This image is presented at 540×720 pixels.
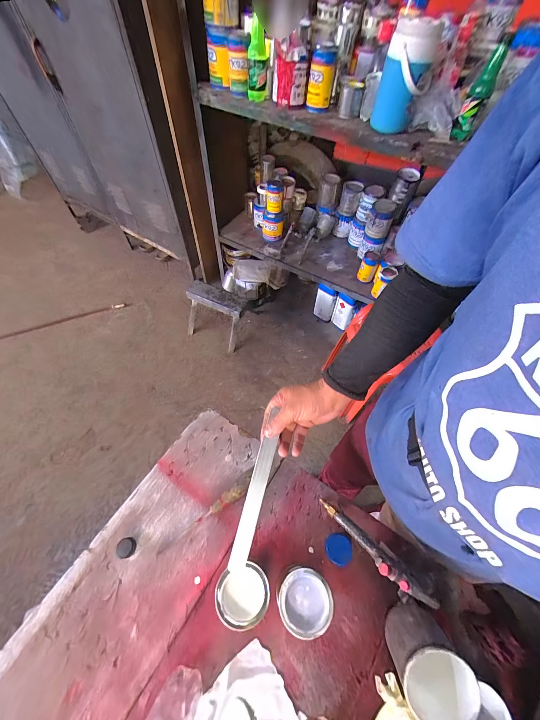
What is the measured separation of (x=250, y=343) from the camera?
1488mm

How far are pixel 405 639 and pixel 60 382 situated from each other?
5.257 feet

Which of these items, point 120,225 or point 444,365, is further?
point 120,225

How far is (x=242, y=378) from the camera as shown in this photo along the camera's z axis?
137.8 centimetres

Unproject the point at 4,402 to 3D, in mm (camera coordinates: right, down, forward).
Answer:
(-1262, 201, 1331)

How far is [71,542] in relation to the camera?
1.012 m

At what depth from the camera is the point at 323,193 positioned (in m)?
1.409

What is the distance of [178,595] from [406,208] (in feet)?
5.011

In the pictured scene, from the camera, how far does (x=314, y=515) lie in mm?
507

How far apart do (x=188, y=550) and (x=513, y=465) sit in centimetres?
48.2

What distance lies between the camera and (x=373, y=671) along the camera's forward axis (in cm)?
40.3

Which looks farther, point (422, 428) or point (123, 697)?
point (123, 697)

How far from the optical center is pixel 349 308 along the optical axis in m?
1.414

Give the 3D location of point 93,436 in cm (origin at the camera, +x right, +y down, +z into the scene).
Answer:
(-77.0, 33.5, 121.9)

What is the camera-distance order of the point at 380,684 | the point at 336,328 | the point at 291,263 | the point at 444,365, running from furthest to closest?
the point at 336,328 → the point at 291,263 → the point at 380,684 → the point at 444,365

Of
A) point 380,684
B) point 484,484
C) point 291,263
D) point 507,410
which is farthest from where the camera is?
point 291,263

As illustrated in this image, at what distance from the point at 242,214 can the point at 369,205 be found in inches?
27.19

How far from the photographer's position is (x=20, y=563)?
3.261ft

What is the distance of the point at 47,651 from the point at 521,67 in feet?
5.290

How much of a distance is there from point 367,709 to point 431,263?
0.592 metres

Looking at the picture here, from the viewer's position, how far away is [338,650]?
16.37 inches

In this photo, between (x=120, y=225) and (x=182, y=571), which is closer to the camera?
(x=182, y=571)

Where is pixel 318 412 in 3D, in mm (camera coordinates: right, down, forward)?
(71, 76, 407)
